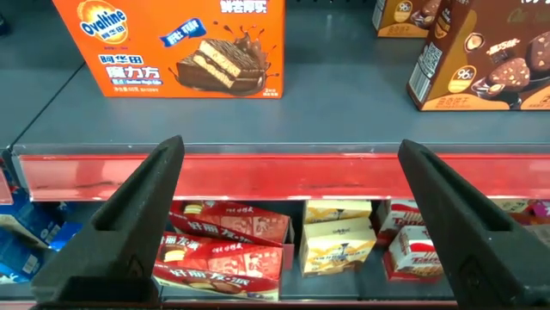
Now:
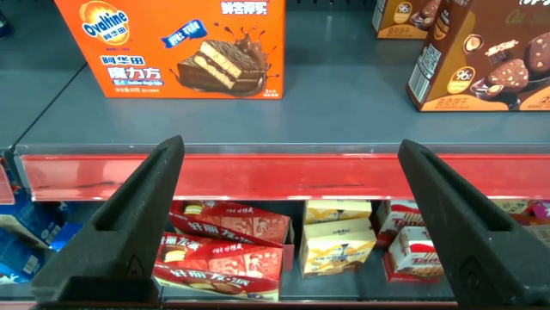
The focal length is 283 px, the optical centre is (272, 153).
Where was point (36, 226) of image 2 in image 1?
[35, 226]
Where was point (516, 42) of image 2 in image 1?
[517, 41]
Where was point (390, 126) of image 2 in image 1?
[391, 125]
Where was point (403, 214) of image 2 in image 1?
[403, 214]
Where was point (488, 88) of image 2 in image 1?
[489, 87]
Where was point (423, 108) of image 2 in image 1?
[423, 108]
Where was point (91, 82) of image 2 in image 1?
[89, 81]
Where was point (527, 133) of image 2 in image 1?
[528, 133]
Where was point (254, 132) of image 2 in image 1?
[254, 131]
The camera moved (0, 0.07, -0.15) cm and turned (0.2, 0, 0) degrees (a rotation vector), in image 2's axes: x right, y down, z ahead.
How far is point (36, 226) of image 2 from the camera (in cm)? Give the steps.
Match in image 1: (35, 226)
Lens distortion: small
Without the rotation = (35, 226) rotated by (-0.2, 0, 0) degrees = (35, 227)
Parallax in x = 35 - 36 = -1 px, too small to triangulate
Depth by eye: about 56.7 cm
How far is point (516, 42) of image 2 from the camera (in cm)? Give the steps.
Match in image 1: (517, 41)
Lens distortion: small
Without the rotation = (517, 41) rotated by (-0.2, 0, 0) degrees = (517, 42)
Parallax in x = 517 - 516 = 1 px, too small to triangulate
Depth by eye: about 21.7 cm
